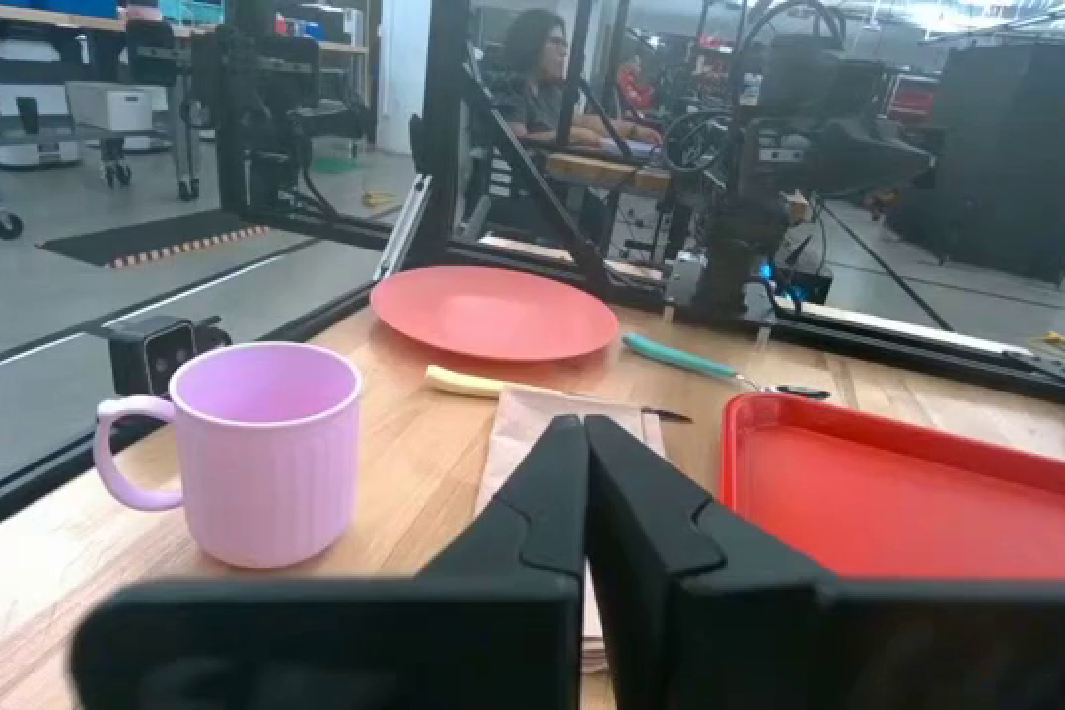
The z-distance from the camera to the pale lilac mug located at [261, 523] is 29.6 centimeters.
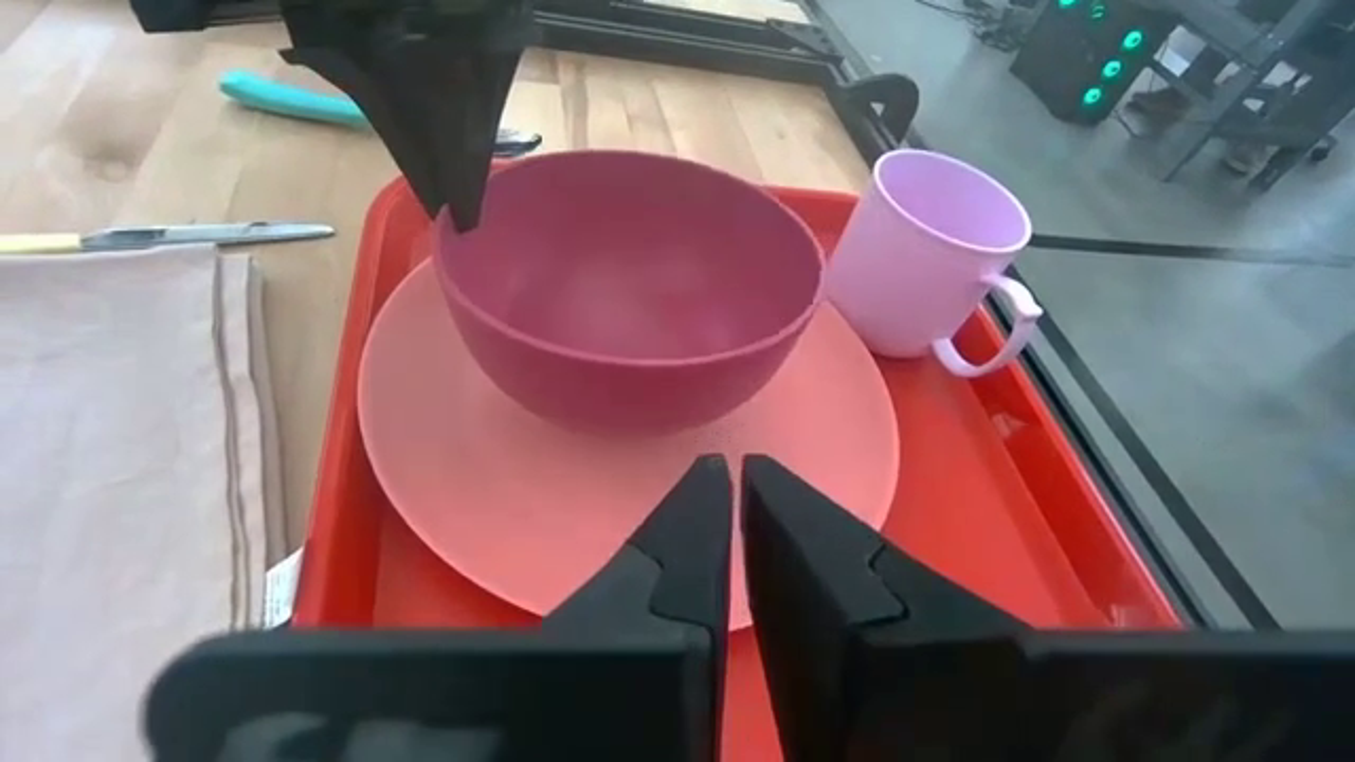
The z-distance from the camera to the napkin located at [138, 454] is 26.0 centimeters.
